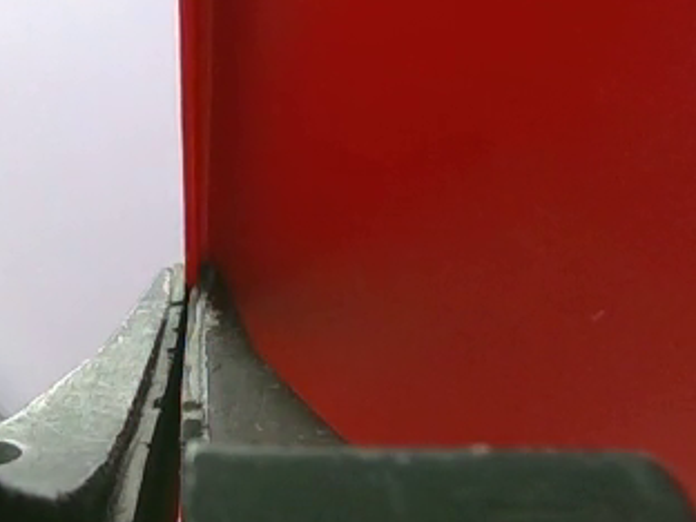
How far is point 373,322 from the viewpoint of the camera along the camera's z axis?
14.6 centimetres

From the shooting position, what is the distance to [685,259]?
0.133m

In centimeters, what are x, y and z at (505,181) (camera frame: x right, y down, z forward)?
(2.2, -1.1, 12.7)

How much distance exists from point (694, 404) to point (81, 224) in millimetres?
681

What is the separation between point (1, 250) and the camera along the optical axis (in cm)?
77.6

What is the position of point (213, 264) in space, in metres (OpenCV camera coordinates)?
(-0.022, 0.000, 0.144)

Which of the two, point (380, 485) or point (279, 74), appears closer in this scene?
point (380, 485)

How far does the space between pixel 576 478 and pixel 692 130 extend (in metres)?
0.097

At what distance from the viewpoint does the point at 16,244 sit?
77.3cm

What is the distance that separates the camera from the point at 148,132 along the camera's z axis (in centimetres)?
73.8

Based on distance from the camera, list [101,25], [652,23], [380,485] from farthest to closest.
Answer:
[101,25] > [652,23] > [380,485]

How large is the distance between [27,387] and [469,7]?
774 mm

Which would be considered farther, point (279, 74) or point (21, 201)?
point (21, 201)

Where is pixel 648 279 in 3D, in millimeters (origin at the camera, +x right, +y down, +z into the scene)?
(43, 2, 136)

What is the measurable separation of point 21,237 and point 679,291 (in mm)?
723

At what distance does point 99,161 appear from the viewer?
0.748 metres

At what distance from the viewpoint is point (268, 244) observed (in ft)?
0.454

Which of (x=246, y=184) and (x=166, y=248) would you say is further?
(x=166, y=248)

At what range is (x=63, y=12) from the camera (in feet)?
2.367

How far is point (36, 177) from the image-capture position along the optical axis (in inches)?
29.80

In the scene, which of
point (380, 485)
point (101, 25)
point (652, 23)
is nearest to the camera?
point (380, 485)

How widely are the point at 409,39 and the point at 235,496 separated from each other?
93mm

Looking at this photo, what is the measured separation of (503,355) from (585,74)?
0.163 ft
